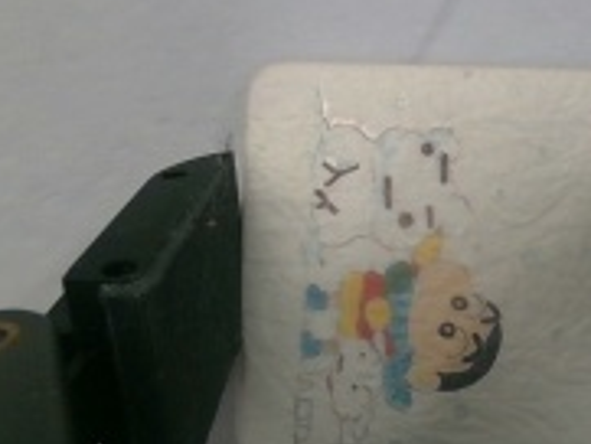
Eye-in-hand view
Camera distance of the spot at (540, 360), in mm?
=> Somewhere near 85 mm.
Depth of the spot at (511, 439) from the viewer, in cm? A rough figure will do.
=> Depth: 8 cm.
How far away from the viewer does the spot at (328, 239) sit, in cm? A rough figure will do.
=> The spot at (328, 239) sits about 9 cm away.
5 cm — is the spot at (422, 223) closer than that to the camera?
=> no
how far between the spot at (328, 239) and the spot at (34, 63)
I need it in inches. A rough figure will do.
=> About 2 in apart.
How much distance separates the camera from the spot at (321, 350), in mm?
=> Roughly 89 mm.
